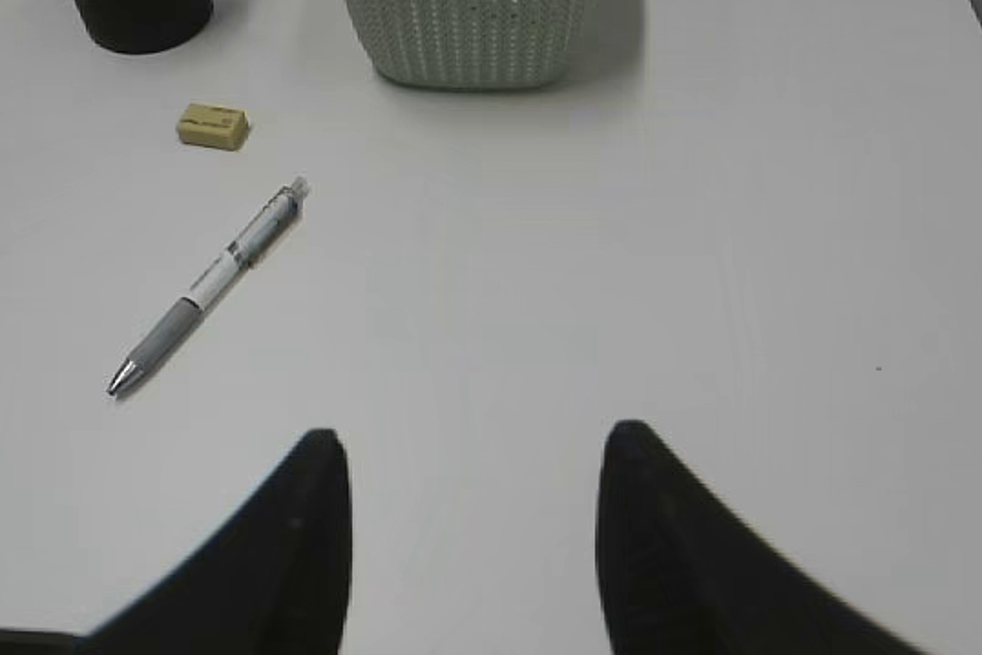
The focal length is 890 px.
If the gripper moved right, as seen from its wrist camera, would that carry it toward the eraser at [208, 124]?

no

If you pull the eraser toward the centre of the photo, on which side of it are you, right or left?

right

